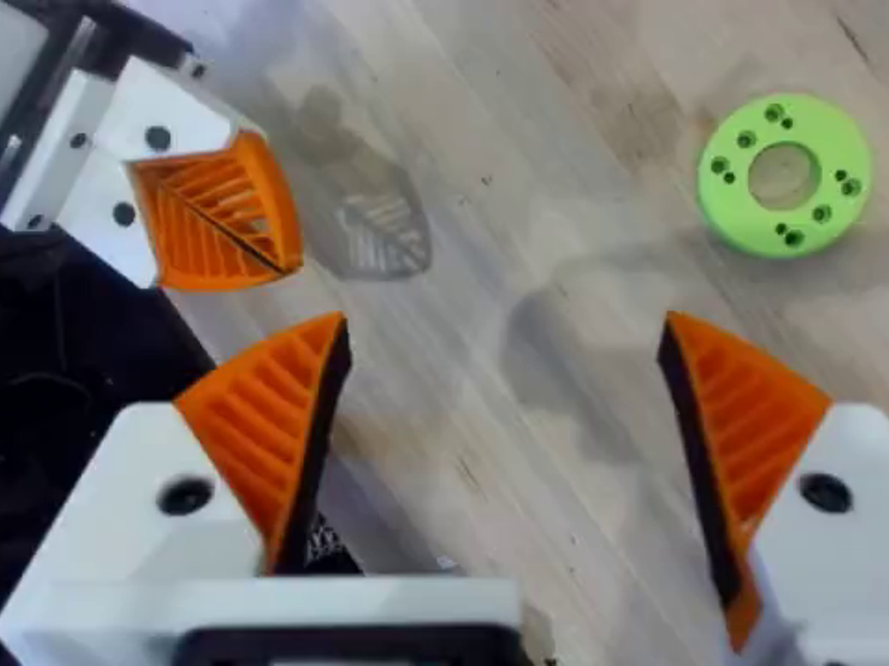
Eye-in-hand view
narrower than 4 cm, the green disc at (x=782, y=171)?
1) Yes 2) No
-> 2
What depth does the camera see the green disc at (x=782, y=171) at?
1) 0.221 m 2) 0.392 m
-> 2
